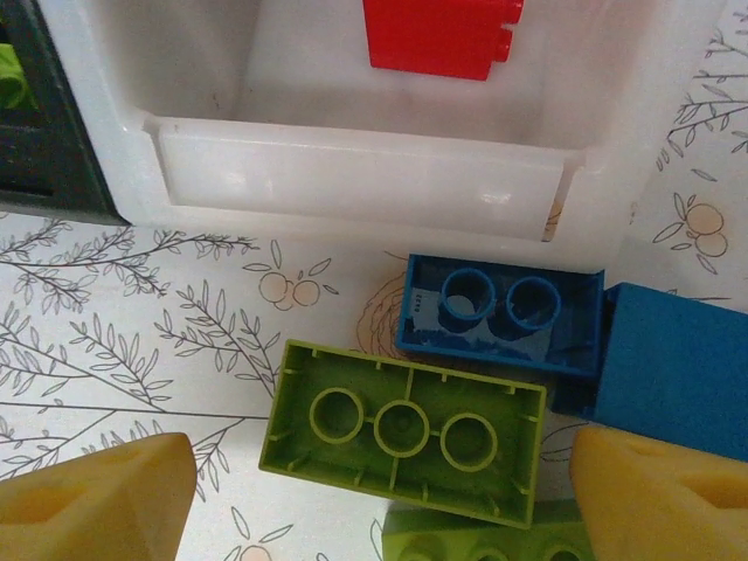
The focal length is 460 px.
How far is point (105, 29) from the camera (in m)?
0.089
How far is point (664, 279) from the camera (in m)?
0.131
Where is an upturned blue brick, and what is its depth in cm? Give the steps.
Location: (503, 317)
Edge pixels: (400, 308), (599, 327)
Apparent span = sqrt((599 - 400)^2 + (327 - 308)^2) = 200 px
Actual span: about 4.7 cm
Distance = focal length * actual span / apparent span = 460 * 4.7 / 200 = 10.8 cm
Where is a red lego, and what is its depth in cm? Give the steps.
Location: (443, 36)
Edge pixels: (367, 40), (511, 40)
Apparent span = 511 - 367 = 144 px
Actual span: about 4.3 cm
Distance = focal length * actual span / apparent span = 460 * 4.3 / 144 = 13.7 cm
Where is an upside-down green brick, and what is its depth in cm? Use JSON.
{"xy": [403, 427], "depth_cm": 11.1}
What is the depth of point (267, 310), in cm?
13.9
